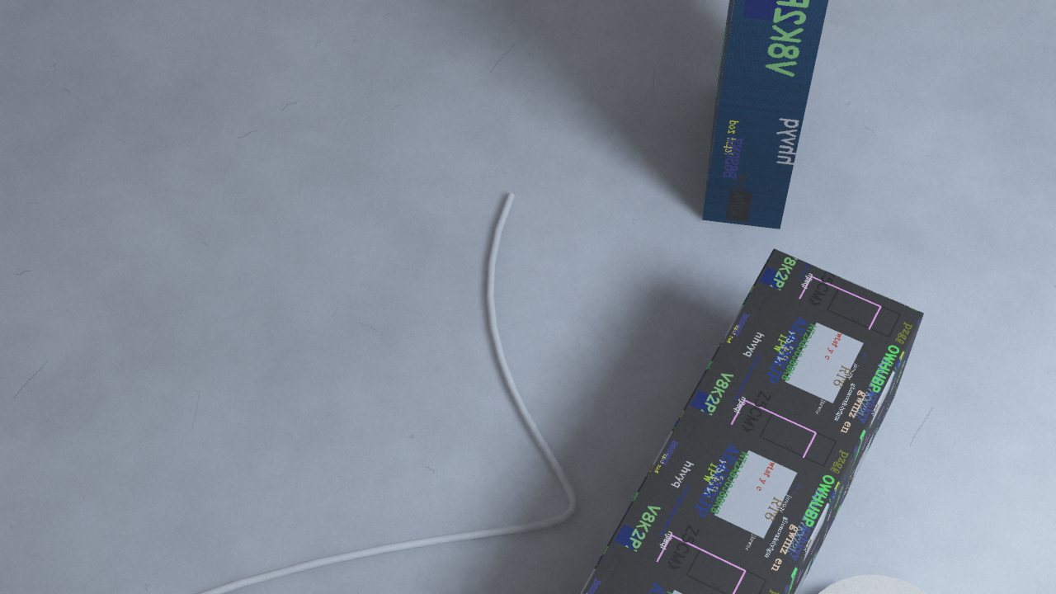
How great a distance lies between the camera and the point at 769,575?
25.90 inches

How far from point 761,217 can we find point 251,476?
25.3cm

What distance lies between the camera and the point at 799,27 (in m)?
0.708

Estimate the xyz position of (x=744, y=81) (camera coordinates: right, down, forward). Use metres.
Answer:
(0.088, -0.088, 0.740)

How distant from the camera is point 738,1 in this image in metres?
0.701

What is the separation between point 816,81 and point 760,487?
264mm

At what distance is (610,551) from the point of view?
0.663 metres

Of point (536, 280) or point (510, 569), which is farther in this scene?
point (536, 280)

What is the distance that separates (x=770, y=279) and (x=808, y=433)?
0.070 m

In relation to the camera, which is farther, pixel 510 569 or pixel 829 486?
pixel 510 569

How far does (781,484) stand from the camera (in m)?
0.677

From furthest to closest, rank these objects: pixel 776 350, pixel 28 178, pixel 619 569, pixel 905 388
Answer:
pixel 28 178
pixel 905 388
pixel 776 350
pixel 619 569

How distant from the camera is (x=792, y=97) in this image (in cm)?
74.4

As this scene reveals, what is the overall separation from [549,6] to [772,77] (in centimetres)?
19.0

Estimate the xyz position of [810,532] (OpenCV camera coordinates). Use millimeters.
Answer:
(103, 86, 667)

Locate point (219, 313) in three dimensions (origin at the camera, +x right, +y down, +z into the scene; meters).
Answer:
(-0.135, 0.007, 0.798)

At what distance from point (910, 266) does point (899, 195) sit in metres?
0.039

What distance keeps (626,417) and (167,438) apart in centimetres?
19.3

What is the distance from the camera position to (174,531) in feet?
2.436

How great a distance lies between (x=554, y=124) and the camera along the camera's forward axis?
2.805ft

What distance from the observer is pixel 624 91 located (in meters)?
0.866

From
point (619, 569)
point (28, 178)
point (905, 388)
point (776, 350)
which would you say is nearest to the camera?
point (619, 569)

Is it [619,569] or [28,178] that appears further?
[28,178]
